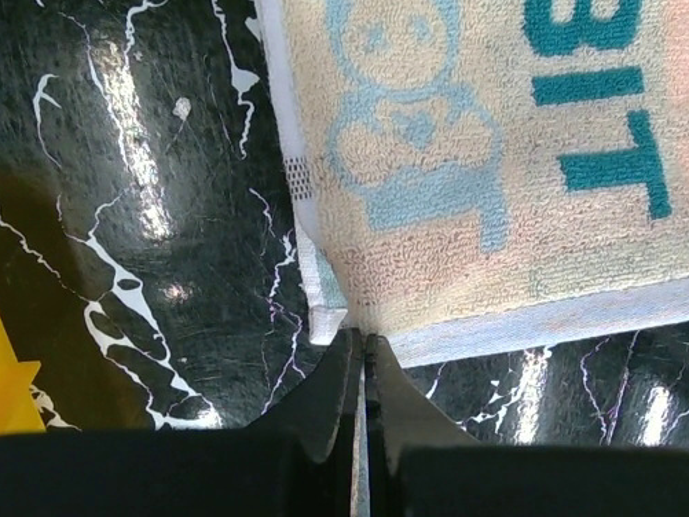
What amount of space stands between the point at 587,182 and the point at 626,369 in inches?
5.21

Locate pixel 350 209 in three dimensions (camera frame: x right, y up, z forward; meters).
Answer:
(0.002, 0.013, 0.151)

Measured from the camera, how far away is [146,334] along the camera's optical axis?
203 millimetres

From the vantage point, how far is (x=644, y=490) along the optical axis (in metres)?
0.031

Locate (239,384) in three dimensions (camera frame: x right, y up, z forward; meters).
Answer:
(-0.043, -0.052, 0.220)

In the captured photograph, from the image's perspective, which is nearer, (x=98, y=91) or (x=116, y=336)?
(x=98, y=91)

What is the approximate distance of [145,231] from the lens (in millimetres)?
186

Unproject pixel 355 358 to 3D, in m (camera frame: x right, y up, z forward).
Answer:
(0.003, -0.022, 0.120)

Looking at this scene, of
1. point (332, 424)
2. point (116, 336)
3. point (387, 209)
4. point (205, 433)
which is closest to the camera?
point (205, 433)

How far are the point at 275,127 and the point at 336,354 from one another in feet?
0.284

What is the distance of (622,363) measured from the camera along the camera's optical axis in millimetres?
246

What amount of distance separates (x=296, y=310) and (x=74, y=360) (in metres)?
0.085

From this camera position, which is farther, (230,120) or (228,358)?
(228,358)

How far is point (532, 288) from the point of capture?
155 mm

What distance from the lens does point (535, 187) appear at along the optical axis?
15.7cm

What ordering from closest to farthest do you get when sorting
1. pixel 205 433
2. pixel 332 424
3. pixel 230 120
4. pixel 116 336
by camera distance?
pixel 205 433
pixel 332 424
pixel 230 120
pixel 116 336

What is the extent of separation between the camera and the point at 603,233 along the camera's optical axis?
16.0cm

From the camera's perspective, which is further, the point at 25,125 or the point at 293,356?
the point at 293,356

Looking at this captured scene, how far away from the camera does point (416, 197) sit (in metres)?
0.152

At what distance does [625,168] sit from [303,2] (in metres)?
0.108

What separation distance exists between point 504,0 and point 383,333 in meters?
0.103

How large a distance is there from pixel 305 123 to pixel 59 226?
0.091m

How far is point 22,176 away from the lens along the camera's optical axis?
17.2 cm
